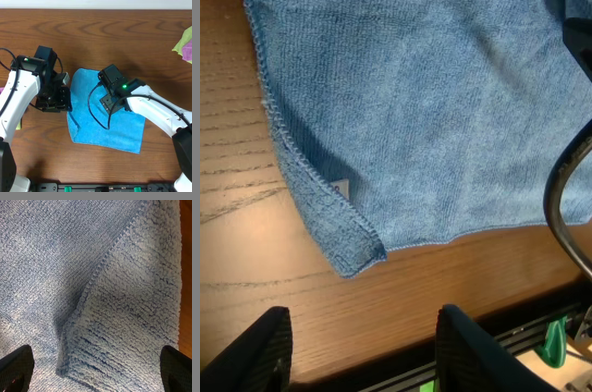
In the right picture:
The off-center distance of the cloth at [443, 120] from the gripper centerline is 5.2 centimeters right.
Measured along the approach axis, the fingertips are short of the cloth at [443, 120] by 14.0 centimeters.
